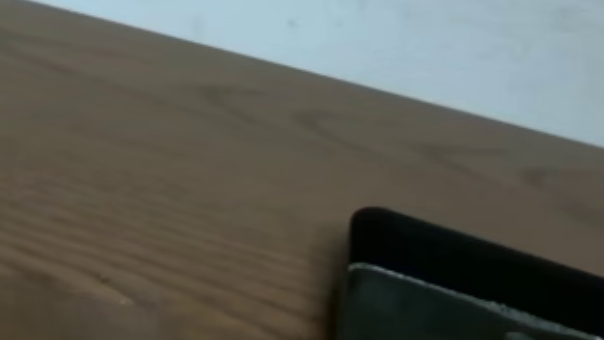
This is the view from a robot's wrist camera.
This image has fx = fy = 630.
the depth at the spot at 390,31? 0.591 m
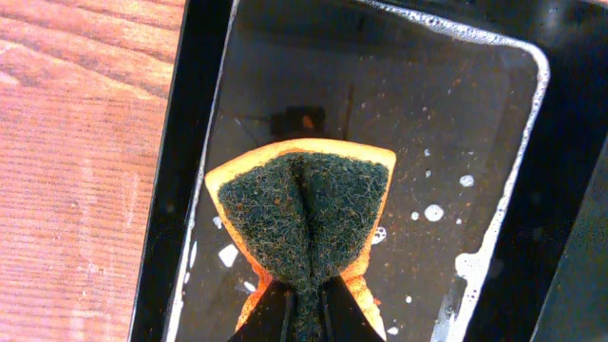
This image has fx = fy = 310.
the depth at the spot at 151,41? 0.159 m
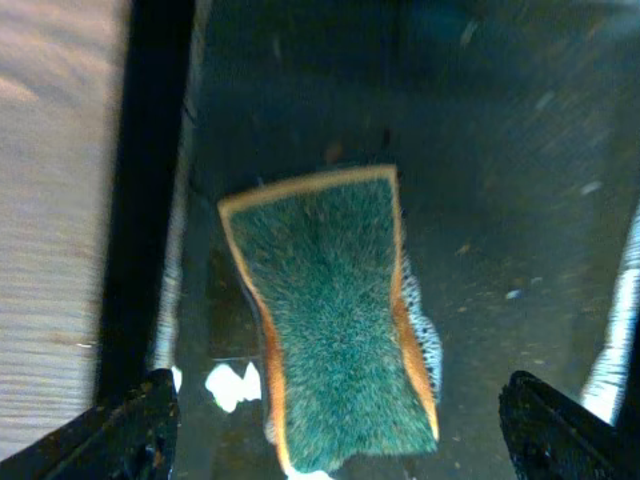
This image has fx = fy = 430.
the depth at the spot at 304,228? 0.144 m
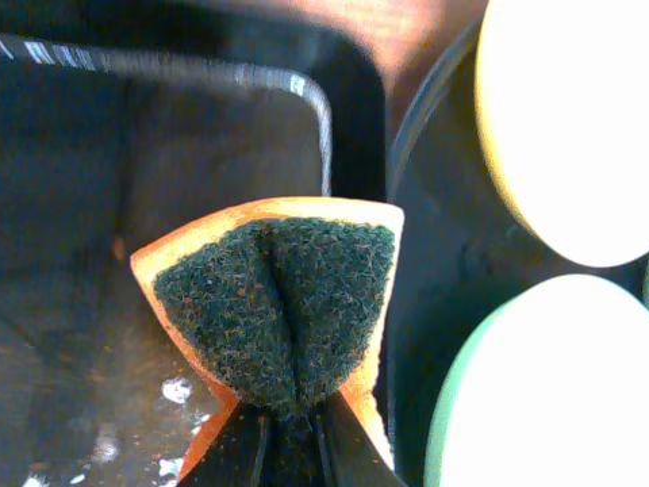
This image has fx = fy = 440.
the depth at the spot at 380,144? 0.160 m
